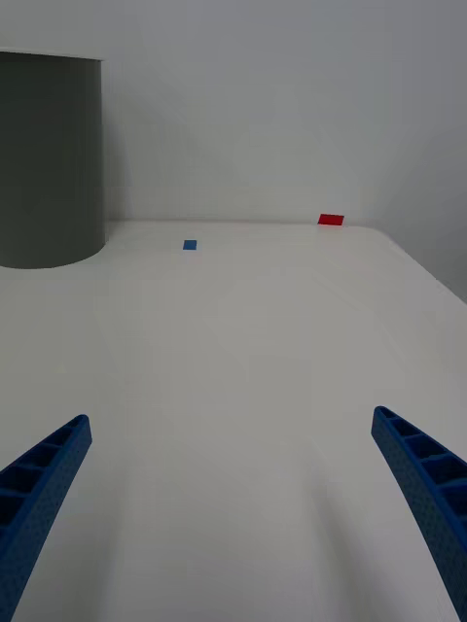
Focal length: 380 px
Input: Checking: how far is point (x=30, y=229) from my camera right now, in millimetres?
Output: approx. 442 millimetres
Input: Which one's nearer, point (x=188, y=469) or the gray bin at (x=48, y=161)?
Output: point (x=188, y=469)
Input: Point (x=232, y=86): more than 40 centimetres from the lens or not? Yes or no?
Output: yes
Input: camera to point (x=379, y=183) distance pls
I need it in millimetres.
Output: approx. 633 millimetres
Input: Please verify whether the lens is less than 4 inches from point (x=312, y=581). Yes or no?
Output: no
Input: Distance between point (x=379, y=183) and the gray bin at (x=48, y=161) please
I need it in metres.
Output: approx. 0.502 metres
